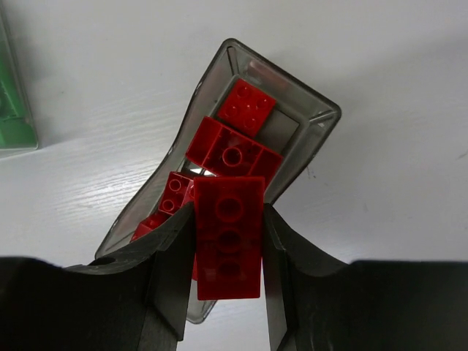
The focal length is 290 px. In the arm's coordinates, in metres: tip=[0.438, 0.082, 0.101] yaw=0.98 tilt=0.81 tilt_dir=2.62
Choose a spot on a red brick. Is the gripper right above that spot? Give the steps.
Red brick: pixel (228, 248)
Spot straight below the gripper: (229, 210)
Offset right in the image: about 0.002 m
Offset up in the image: about -0.014 m
Image right, in the arm's axes = (cos(yaw), sin(yaw)) = (cos(0.98), sin(0.98)) = (0.557, 0.830)
Image up, in the arm's axes = (-sin(yaw), cos(yaw)) = (-0.830, 0.557)
Move = offset right * image right + offset up * image up = 0.002 * (0.557, 0.830) + (-0.014) * (-0.830, 0.557) = (0.013, -0.006) m
Goal = tip + move = (0.438, 0.082) + (0.013, -0.006) = (0.451, 0.076) m
Length of the move = sqrt(0.013^2 + (-0.006)^2) = 0.014 m
Lined up (within 0.02 m)? 0.014 < 0.02, so yes
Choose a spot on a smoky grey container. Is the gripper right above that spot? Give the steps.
Smoky grey container: pixel (322, 117)
Spot straight below the gripper: (229, 210)
Offset right in the image: about 0.054 m
Offset up in the image: about 0.053 m
Image right, in the arm's axes = (cos(yaw), sin(yaw)) = (cos(0.98), sin(0.98)) = (0.557, 0.830)
Image up, in the arm's axes = (-sin(yaw), cos(yaw)) = (-0.830, 0.557)
Move = offset right * image right + offset up * image up = 0.054 * (0.557, 0.830) + 0.053 * (-0.830, 0.557) = (-0.014, 0.074) m
Goal = tip + move = (0.438, 0.082) + (-0.014, 0.074) = (0.424, 0.156) m
Length of the move = sqrt((-0.014)^2 + 0.074^2) = 0.075 m
Lined up (within 0.02 m)? 0.075 >= 0.02, so no
